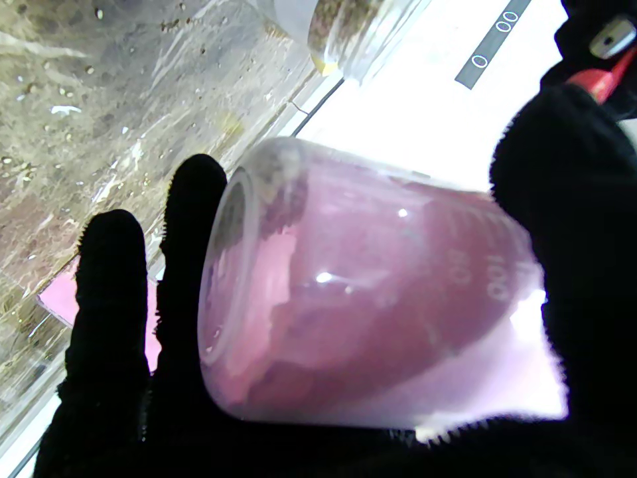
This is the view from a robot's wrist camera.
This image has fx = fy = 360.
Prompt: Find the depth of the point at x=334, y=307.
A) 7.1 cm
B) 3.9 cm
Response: A) 7.1 cm

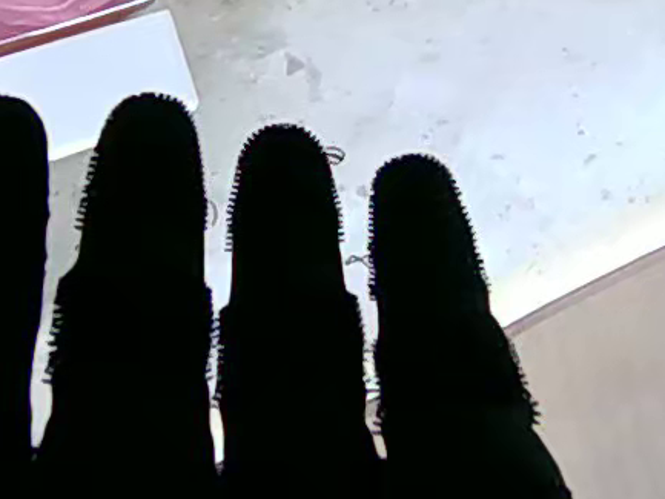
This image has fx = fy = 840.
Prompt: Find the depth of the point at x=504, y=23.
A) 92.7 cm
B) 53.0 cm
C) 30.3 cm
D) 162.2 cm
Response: B) 53.0 cm

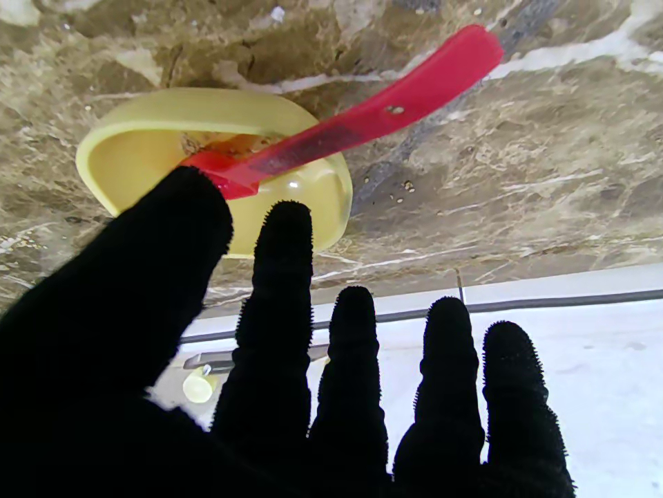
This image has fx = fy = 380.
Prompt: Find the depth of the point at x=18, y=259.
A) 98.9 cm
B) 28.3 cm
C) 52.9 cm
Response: B) 28.3 cm

